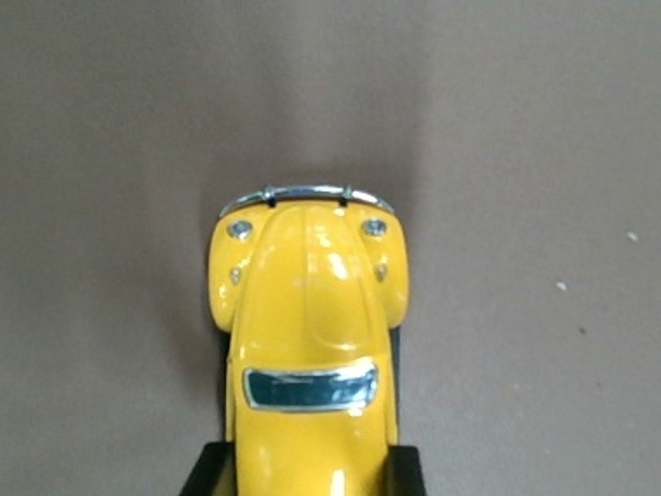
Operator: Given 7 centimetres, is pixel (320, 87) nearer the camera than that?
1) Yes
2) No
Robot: 2)
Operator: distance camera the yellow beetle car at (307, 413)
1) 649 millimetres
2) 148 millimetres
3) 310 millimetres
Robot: 2)
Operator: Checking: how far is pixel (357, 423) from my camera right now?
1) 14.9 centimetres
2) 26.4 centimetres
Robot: 1)
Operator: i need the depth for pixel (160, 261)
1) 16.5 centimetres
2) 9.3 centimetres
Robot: 1)
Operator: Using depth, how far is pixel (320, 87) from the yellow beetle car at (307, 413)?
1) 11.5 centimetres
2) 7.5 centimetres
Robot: 2)
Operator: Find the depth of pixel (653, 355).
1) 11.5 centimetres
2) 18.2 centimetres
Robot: 2)
